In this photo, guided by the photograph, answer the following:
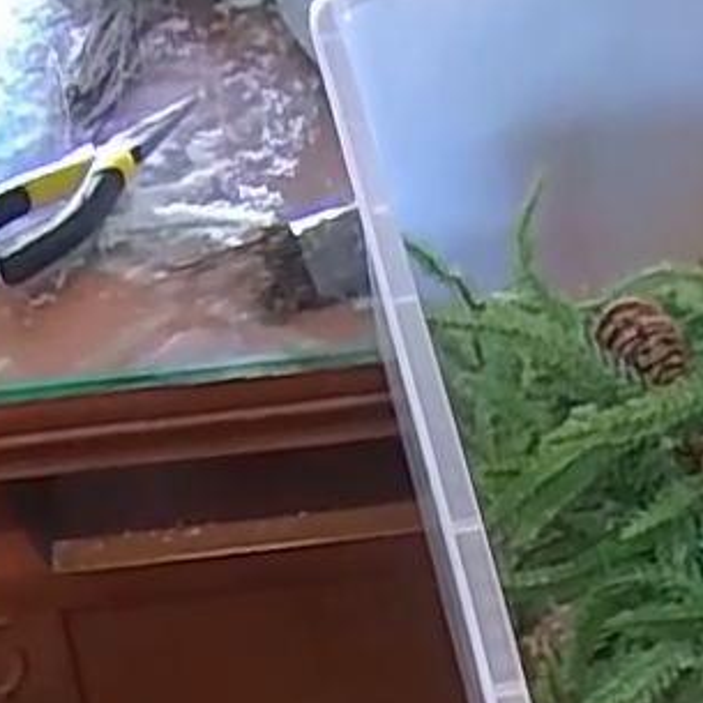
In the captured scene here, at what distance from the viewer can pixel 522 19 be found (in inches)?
18.78

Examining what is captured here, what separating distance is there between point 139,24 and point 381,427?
1.078ft

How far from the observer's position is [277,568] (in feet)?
2.177

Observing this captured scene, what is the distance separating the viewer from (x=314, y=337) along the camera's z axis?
558 mm

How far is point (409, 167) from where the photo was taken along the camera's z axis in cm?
52.0

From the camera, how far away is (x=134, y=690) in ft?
2.327

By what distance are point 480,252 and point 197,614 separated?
25.8 cm

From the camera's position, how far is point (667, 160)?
52.7 centimetres

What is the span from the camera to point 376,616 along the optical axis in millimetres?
698

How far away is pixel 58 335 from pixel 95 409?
40mm

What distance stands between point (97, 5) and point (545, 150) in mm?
392

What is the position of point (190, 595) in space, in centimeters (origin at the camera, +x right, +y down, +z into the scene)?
(-8.5, 12.9, 66.7)

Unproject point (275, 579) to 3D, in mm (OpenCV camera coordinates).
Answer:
(-40, 120, 670)

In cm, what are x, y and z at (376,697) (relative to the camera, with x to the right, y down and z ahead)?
(1.6, 20.1, 73.8)

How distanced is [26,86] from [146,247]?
188 millimetres

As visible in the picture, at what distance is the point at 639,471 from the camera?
0.410 meters

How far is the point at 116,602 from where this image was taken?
65.7cm
